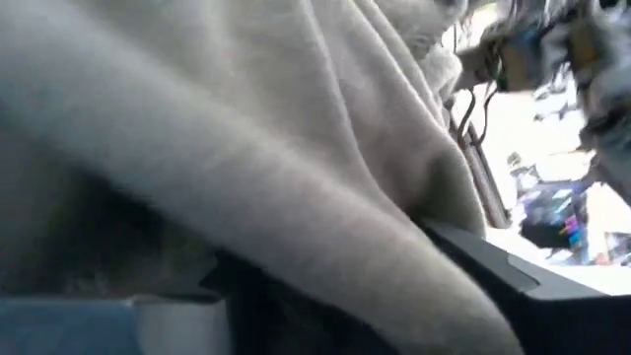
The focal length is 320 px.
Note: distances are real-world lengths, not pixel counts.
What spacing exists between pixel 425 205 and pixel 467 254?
29mm

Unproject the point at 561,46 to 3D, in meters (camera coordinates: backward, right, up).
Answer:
(-0.339, 0.264, 0.141)

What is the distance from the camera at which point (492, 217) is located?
56.2 cm

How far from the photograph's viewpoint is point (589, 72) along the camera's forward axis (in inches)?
11.63

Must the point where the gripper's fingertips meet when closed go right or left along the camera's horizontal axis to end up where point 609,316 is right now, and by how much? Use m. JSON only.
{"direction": "right", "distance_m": 0.028}

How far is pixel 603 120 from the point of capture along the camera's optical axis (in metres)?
0.271

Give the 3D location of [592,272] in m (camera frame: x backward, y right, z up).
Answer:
(-0.262, 0.228, -0.078)

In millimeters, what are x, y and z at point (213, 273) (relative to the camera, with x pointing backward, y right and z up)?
(-63, -20, -19)

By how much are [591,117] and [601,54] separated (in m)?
0.069

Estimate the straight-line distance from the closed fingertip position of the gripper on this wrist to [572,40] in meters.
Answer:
0.364

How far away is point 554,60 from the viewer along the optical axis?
0.356 meters

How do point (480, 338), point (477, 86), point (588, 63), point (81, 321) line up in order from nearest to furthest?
point (81, 321) < point (480, 338) < point (588, 63) < point (477, 86)

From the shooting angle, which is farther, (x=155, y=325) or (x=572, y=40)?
(x=572, y=40)

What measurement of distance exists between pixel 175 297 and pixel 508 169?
76.3cm

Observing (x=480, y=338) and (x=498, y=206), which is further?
(x=498, y=206)

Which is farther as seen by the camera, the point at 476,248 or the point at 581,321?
the point at 476,248

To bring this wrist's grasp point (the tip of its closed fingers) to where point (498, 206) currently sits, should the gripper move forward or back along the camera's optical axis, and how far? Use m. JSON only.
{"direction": "forward", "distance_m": 0.482}

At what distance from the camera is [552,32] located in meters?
0.342

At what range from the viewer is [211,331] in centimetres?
5.5

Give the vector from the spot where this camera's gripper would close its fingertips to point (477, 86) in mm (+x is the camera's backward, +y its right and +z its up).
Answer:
(-336, 217, 148)

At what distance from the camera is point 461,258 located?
0.245 ft

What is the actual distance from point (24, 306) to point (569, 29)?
1.468ft

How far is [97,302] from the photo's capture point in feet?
0.115

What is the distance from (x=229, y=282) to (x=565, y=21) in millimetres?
440

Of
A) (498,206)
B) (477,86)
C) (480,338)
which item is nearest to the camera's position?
(480,338)

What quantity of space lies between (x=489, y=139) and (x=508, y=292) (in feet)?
2.076

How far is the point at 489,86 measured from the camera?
458 millimetres
